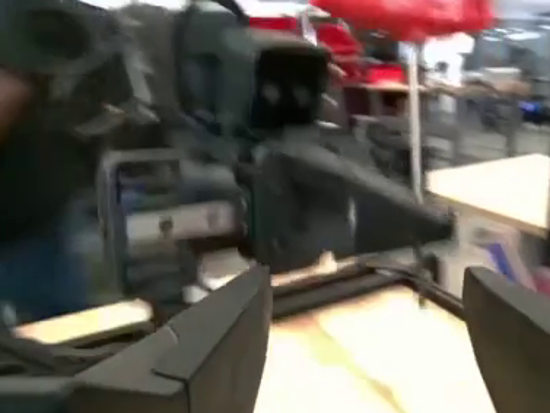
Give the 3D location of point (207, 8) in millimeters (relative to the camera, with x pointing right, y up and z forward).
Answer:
(-37, 112, 270)

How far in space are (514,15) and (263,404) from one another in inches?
166.83

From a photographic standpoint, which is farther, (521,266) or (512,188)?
(512,188)

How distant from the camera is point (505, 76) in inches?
132.47

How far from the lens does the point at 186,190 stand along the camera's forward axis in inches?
7.89

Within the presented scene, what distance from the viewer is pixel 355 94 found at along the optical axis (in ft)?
14.037

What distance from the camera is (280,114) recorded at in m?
0.242

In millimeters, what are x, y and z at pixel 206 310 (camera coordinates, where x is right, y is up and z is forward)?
(-11, -18, 82)

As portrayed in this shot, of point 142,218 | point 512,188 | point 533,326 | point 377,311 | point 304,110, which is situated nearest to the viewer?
point 533,326

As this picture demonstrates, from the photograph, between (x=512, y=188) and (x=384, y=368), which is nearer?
(x=384, y=368)

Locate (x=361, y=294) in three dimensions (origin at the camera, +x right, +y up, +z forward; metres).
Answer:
(0.136, -0.137, 0.729)

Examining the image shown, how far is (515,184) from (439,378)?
3.510ft

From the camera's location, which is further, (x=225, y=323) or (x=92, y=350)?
(x=92, y=350)

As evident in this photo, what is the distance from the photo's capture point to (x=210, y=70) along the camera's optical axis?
0.269m

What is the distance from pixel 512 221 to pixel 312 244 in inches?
42.00

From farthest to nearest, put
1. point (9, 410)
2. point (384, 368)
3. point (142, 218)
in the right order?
1. point (384, 368)
2. point (142, 218)
3. point (9, 410)

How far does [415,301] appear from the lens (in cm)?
70.2

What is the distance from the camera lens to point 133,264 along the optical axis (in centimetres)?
18.7

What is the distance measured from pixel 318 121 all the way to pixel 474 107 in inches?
144.10

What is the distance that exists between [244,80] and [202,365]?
0.198 meters

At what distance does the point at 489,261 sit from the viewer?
13.87 inches

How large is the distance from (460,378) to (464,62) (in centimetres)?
338.3

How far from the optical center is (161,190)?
196 mm
